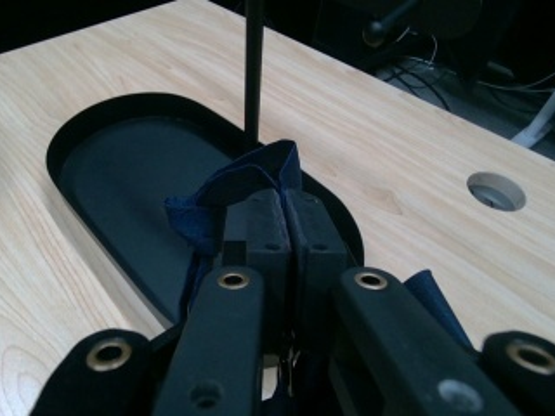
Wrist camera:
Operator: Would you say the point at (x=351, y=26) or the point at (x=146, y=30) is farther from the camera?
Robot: the point at (x=351, y=26)
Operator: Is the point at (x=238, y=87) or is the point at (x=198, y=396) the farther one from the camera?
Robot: the point at (x=238, y=87)
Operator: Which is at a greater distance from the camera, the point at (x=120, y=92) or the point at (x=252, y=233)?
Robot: the point at (x=120, y=92)
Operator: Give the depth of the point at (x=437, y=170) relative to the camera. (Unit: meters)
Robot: 0.368 m
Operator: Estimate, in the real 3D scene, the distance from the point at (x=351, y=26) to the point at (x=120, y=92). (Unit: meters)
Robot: 1.330 m
